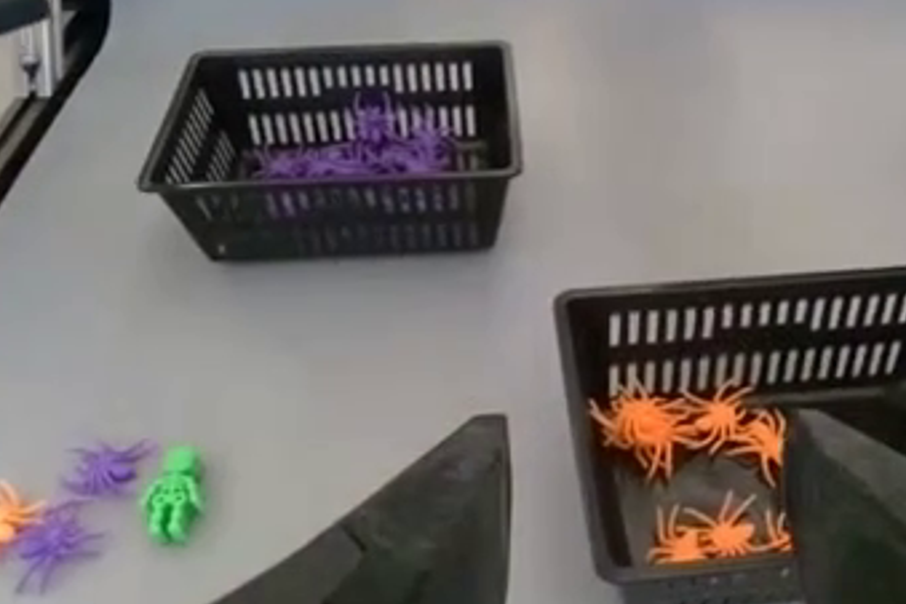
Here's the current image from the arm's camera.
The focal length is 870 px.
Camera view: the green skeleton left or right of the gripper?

left

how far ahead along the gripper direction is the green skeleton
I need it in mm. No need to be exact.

~157 millimetres

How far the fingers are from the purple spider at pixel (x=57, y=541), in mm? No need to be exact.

~260 millimetres

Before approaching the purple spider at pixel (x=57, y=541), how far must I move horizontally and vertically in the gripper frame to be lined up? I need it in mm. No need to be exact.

180 millimetres left, then 116 millimetres down

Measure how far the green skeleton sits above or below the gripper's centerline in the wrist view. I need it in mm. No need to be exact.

103 millimetres down

